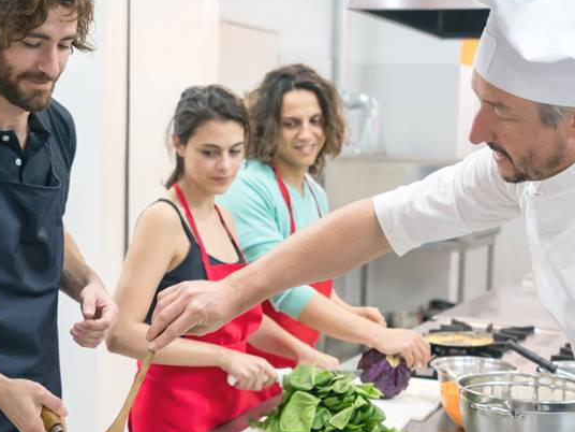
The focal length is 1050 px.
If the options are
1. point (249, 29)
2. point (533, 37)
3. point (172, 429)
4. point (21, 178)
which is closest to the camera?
point (533, 37)

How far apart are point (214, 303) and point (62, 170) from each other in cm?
53

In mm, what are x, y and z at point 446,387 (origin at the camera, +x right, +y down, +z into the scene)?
(341, 368, 2250)

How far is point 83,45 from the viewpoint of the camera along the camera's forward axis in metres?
2.20

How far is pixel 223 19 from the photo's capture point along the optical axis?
17.9 ft

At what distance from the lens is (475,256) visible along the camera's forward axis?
26.5ft

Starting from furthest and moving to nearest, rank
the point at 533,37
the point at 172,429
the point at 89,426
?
the point at 89,426, the point at 172,429, the point at 533,37

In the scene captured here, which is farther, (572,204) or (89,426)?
(89,426)

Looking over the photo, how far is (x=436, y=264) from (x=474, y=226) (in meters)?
5.18

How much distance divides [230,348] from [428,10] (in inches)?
50.3

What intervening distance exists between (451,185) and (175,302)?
55 cm

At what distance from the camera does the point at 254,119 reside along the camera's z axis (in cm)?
316

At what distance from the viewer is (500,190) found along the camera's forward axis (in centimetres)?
190

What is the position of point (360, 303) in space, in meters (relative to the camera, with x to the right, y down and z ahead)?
(0.48, 0.57, 6.83)

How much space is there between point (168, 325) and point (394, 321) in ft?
15.2

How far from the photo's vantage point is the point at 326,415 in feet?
6.96

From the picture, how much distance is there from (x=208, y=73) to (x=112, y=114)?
29.2 inches

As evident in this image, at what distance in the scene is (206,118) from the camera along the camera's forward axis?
267 cm

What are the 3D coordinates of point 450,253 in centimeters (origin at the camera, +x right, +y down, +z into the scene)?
(101, 23, 653)

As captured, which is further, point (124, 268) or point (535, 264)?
point (124, 268)

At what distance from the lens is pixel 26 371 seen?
6.70 feet

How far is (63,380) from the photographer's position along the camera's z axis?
4.04 meters
